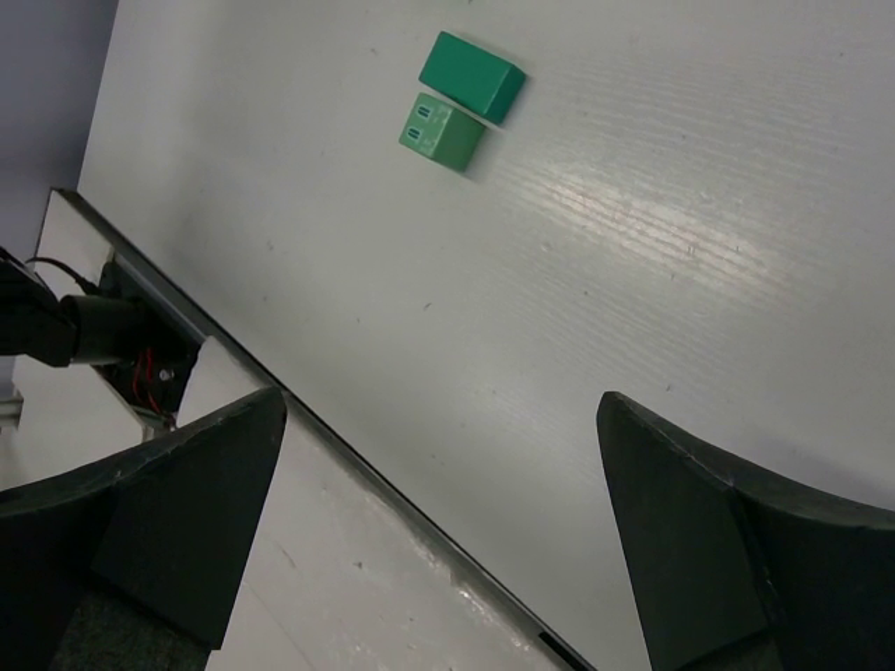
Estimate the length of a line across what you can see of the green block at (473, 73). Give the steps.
Actual size ≈ 2.9 cm
Opposite edges: (460, 102), (485, 51)
Apparent size = √((485 − 460)² + (102 − 51)²) = 57 px
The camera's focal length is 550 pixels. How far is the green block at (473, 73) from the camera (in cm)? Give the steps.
Distance from the camera = focal length × actual size / apparent size = 550 × 2.9 / 57 = 28.0 cm
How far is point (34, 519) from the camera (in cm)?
6.5
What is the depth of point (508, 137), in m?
0.298
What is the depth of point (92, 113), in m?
0.662
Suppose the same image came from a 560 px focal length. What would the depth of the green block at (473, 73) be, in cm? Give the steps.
Distance from the camera = focal length × actual size / apparent size = 560 × 2.9 / 57 = 28.5 cm
